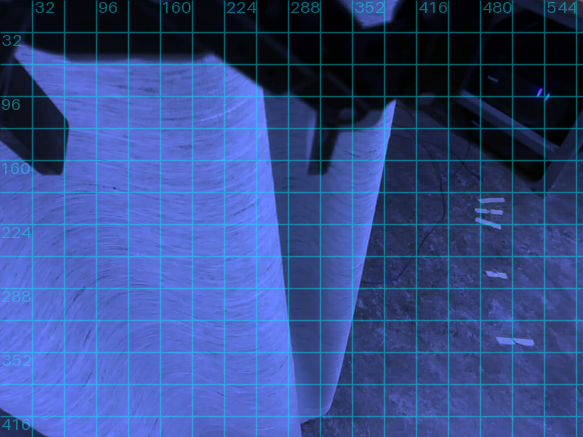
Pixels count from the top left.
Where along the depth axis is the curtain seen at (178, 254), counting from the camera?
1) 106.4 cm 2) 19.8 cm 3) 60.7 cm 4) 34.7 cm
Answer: 4
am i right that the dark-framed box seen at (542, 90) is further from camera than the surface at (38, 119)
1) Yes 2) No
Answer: 1
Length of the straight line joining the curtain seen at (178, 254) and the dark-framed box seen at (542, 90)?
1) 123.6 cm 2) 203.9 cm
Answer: 2
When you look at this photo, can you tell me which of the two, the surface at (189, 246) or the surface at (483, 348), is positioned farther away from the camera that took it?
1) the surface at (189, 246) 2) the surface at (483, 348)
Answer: 2
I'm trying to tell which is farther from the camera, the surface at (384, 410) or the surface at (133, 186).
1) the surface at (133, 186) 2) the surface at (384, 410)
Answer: 2
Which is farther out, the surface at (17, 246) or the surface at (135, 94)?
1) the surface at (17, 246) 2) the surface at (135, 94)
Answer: 1
